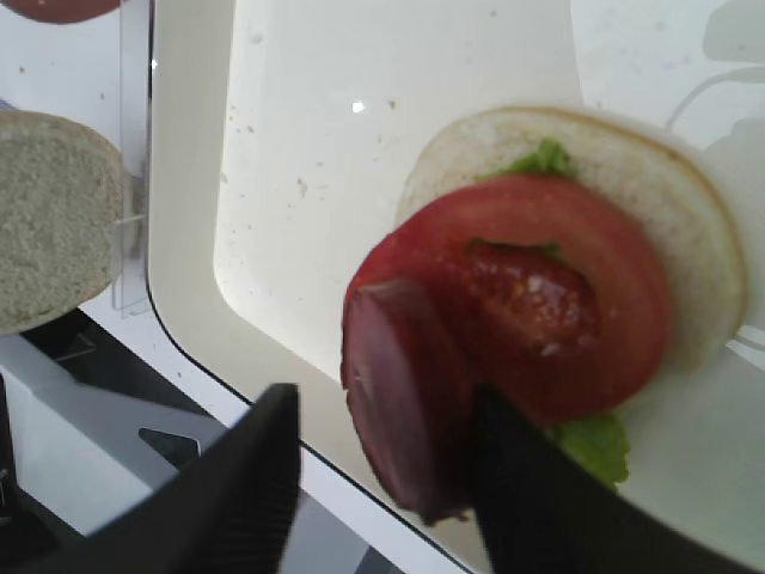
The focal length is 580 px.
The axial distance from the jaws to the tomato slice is 0.6 in.
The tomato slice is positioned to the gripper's right.
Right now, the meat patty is 0.5 in from the gripper tips.
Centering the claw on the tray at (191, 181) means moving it 2.7 in to the left and 1.0 in up.
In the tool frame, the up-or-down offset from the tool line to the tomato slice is 0.8 in up.
